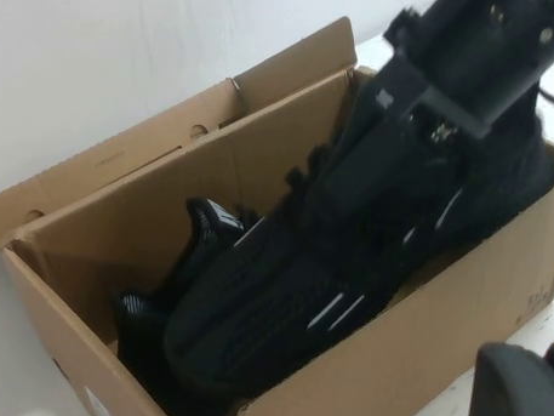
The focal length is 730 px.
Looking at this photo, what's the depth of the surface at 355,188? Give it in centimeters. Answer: About 39.7 cm
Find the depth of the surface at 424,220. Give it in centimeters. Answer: About 42.5 cm
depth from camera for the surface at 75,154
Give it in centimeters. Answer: About 76.4 cm
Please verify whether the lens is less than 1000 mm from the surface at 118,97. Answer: Yes
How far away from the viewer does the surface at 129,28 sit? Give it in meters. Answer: About 0.737 m
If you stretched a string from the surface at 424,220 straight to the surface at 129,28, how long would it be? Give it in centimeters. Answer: About 42.9 cm
